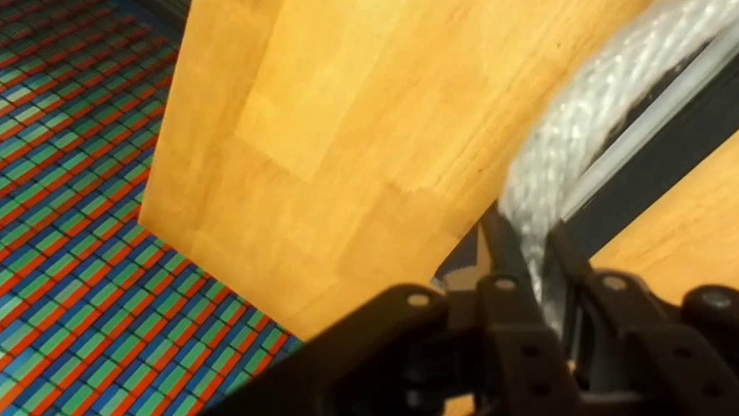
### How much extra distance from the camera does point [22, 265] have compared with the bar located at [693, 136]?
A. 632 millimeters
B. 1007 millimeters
A.

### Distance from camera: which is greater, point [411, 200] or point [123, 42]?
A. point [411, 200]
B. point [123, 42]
B.

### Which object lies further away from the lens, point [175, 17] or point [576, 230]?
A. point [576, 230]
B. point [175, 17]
B.

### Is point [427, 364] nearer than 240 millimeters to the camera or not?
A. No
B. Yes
B.

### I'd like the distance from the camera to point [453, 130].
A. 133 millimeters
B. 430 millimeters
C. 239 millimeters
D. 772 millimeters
B.

